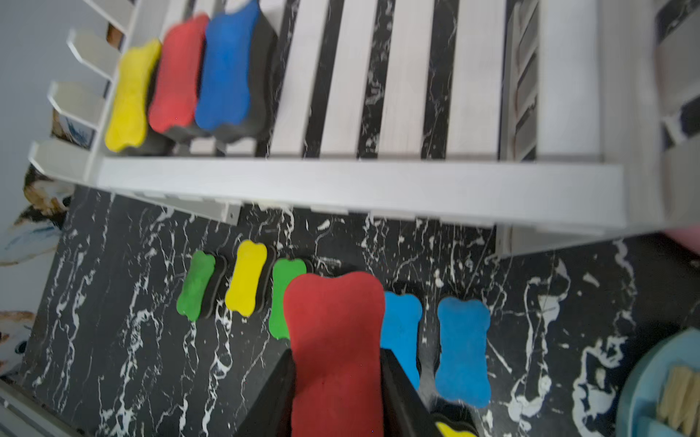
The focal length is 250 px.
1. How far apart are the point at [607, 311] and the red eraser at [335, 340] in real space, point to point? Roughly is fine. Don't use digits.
Two hundred twenty-five millimetres
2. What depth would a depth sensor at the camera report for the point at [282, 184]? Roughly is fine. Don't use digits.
One hundred twenty-five millimetres
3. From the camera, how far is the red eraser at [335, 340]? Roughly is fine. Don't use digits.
Eighty-four millimetres
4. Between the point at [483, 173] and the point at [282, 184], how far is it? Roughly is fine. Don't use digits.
Ninety millimetres
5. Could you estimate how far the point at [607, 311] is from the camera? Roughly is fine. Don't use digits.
One hundred eighty-two millimetres
